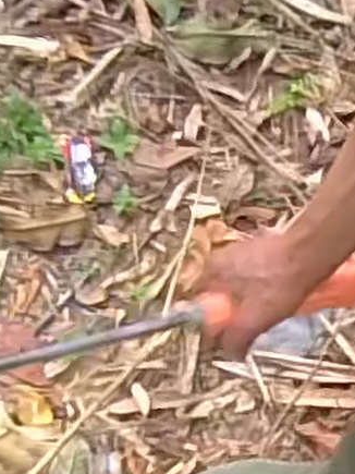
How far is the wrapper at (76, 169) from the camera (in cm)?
113.3
